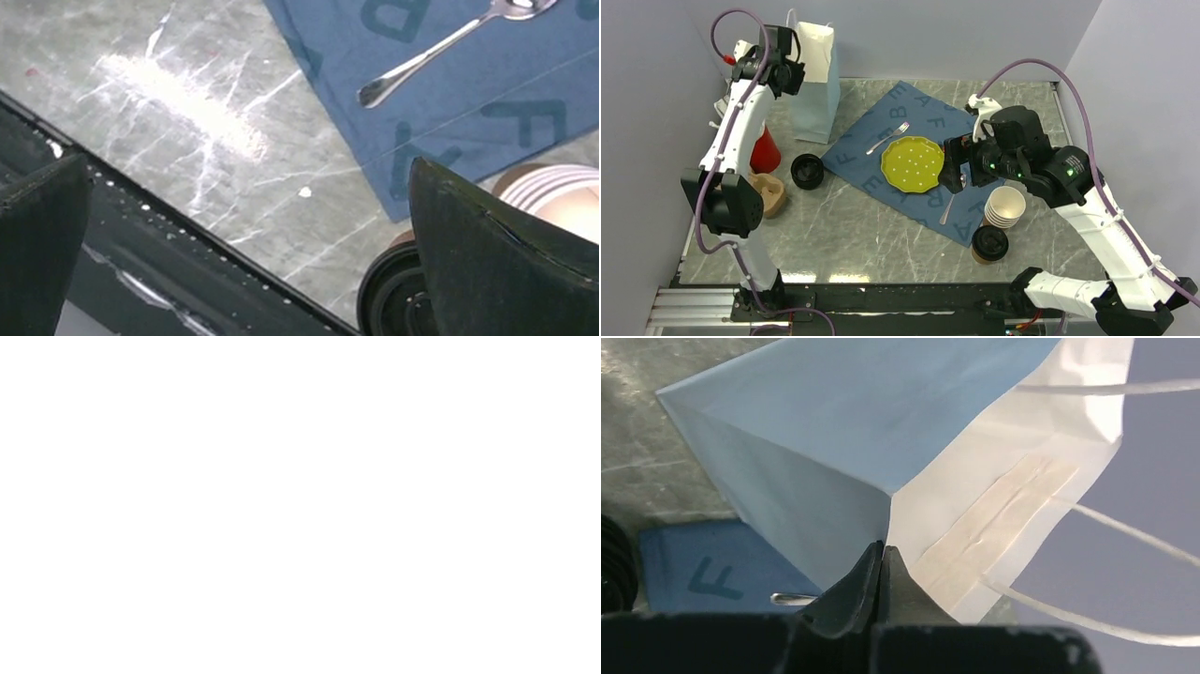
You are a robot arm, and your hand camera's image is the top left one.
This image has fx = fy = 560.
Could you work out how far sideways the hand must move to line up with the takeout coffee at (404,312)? 8.6cm to the right
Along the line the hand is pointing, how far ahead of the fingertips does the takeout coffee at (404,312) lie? about 3.5cm
